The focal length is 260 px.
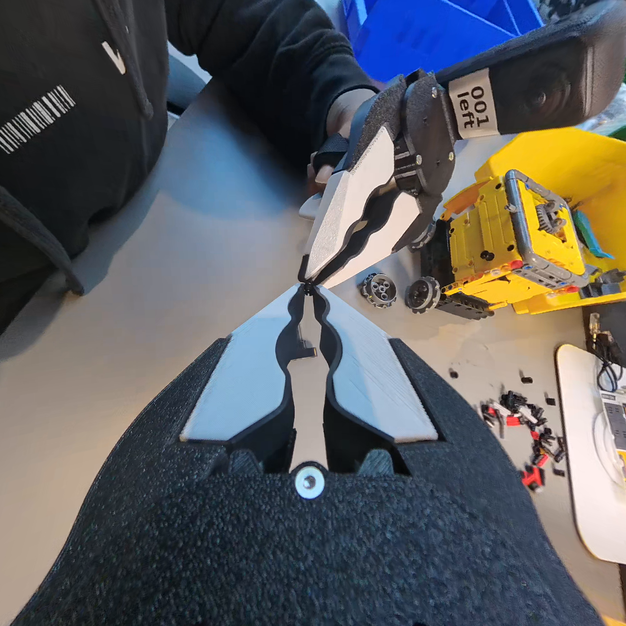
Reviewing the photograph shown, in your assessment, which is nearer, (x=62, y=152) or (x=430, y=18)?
(x=62, y=152)

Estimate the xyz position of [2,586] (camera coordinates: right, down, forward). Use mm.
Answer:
(-167, 147, 141)

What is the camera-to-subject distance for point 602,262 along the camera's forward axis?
0.44 m

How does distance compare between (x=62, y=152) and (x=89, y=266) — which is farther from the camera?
(x=89, y=266)

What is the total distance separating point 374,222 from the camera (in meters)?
0.18

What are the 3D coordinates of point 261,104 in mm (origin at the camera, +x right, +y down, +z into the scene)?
(-55, -223, 280)

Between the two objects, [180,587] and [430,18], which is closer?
[180,587]

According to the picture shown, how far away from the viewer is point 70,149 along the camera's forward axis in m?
0.16

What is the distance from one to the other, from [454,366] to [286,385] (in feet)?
0.86

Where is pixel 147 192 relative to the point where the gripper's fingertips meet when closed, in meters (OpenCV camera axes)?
(-0.147, -0.092, 0.080)

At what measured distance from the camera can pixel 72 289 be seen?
0.607 ft

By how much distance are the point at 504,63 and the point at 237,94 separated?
26.3 cm

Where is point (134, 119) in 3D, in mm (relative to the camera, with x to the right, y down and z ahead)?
(-131, -142, 192)

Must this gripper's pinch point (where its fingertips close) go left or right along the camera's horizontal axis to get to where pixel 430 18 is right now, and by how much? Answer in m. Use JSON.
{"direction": "right", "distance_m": 0.143}

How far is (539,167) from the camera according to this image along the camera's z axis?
363 millimetres

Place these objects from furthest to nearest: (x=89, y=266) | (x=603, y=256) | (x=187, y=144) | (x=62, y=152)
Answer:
(x=603, y=256) > (x=187, y=144) > (x=89, y=266) > (x=62, y=152)

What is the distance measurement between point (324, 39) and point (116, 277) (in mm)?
276

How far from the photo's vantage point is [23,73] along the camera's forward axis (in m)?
0.13

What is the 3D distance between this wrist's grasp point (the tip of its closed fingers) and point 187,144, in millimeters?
224

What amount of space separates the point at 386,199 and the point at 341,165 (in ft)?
0.14

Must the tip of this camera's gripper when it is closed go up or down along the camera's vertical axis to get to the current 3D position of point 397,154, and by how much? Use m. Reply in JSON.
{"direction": "up", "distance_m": 0.090}

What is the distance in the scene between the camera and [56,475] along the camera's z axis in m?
0.16

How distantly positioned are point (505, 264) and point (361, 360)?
0.643 feet

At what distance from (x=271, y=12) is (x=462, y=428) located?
352mm

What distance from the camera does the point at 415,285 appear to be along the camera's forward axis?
276 mm

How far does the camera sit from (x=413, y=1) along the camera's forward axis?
0.995 ft

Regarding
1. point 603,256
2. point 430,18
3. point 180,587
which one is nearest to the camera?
point 180,587
